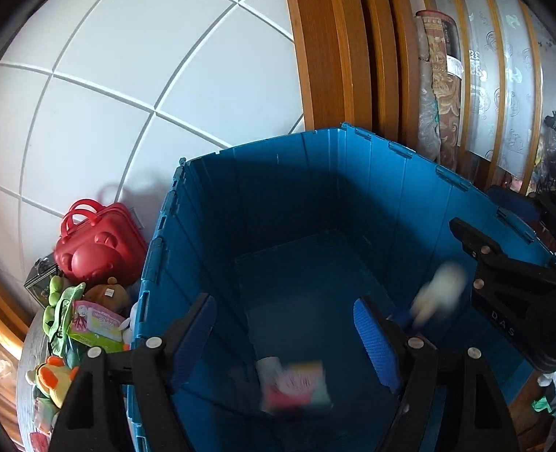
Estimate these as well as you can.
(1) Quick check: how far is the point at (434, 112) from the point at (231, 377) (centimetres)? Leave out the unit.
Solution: 111.0
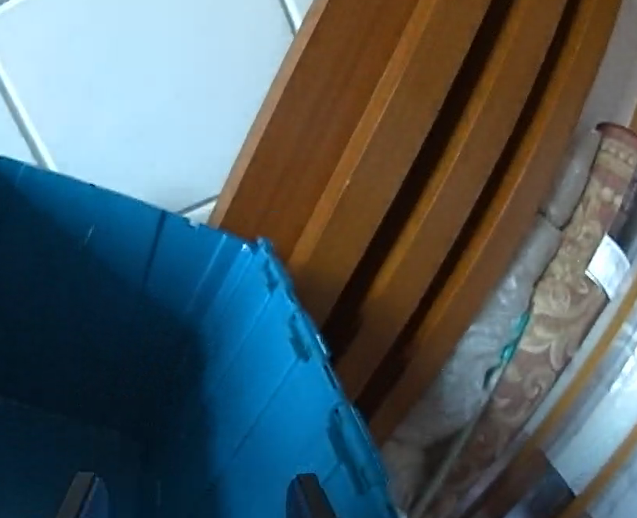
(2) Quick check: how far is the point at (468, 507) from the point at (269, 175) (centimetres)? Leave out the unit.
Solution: 99.5
